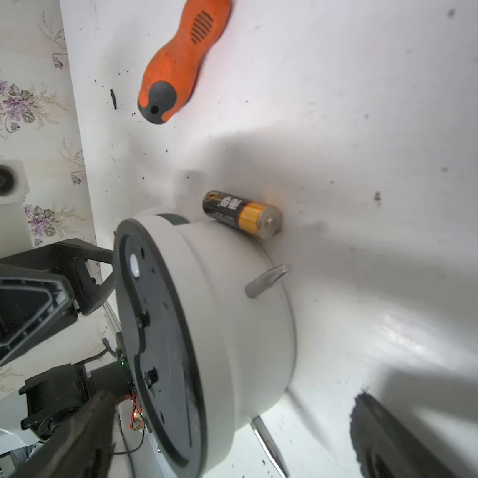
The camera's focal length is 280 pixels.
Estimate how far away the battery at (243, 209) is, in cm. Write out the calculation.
Real span: about 1.3 cm
Edges: (238, 228), (246, 199)
Apparent span = sqrt((246 - 238)^2 + (228 - 199)^2) = 30 px
Distance = focal length * real span / apparent span = 280 * 1.3 / 30 = 12.1 cm
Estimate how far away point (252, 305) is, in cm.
11.7
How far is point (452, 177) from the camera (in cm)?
6.9
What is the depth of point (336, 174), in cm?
9.6
